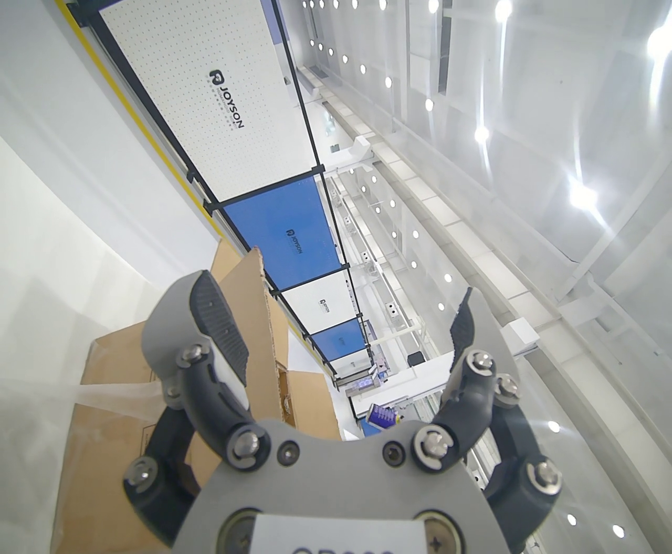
What distance separates pixel [271, 288] from the camera (feet)?
11.1 ft.
Could you figure out which of pixel [418, 379] and pixel [277, 432] is farther away?
Pixel [418, 379].
Between pixel [105, 283] and pixel [277, 432], what's the distance (feet)?
1.5 ft.
Could you work out the distance between pixel [525, 52] and pixel [279, 263] (feet)?
16.6 ft.
depth check: pixel [579, 370] beyond pixel [105, 283]? Answer yes or no.
Yes.
Looking at this photo, what's the depth of pixel [525, 52] (feet)?
11.9 ft.
Say whether pixel [279, 263] is located less than 5.2 ft from the camera that shot this. Answer yes or no.
No.
Could you work out the distance between pixel [579, 370] and pixel [271, 288] (feet)?
18.3 ft.
